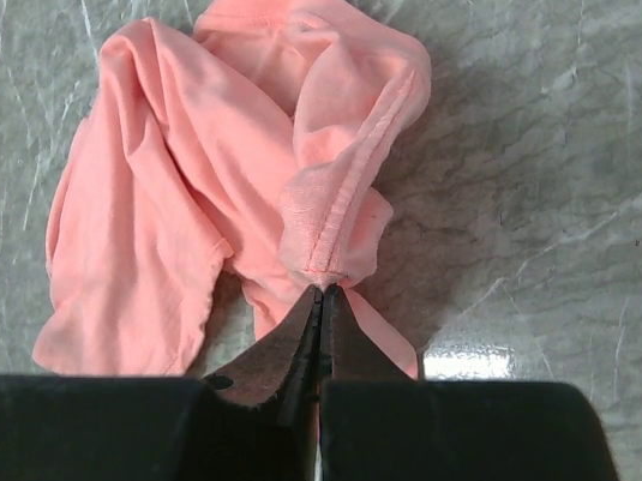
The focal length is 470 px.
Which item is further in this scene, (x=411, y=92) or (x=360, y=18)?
(x=360, y=18)

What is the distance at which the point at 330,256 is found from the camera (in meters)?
0.15

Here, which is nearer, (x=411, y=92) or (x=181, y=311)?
(x=411, y=92)

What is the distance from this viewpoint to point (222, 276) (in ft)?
1.11

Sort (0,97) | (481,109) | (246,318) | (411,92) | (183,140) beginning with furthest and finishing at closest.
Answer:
(0,97) > (246,318) > (183,140) > (481,109) > (411,92)

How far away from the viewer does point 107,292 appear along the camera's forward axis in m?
0.35

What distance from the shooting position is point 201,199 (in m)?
0.29

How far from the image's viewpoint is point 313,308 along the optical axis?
0.398ft

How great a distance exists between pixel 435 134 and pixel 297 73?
93mm

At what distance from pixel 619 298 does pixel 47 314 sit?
1.583 ft

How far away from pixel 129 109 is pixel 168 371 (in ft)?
0.60

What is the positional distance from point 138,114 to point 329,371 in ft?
0.88

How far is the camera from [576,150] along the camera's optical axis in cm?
21.3

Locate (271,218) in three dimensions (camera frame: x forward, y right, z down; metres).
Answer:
(0.260, -0.027, -0.012)

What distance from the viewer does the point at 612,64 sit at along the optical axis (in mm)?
203

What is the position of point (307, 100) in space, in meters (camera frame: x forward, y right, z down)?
(0.213, -0.006, -0.063)

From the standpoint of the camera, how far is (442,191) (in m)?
0.25

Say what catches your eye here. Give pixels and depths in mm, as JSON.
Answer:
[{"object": "shirt", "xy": [190, 192], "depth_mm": 293}]
